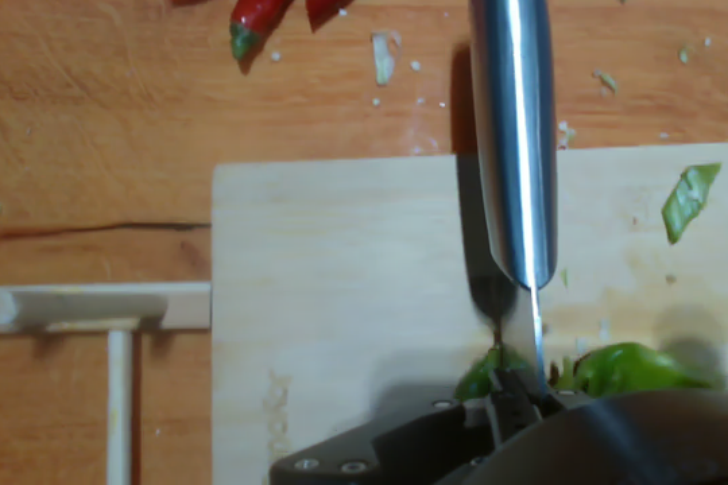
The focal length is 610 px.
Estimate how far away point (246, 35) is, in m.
0.263
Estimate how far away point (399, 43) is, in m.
0.276
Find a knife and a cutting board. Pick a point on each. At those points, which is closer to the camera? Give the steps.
Knife: at (511, 35), depth ≈ 17.0 cm
Cutting board: at (352, 334), depth ≈ 24.7 cm
Comparison: 17.0 < 24.7
Answer: knife
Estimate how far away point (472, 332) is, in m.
0.246
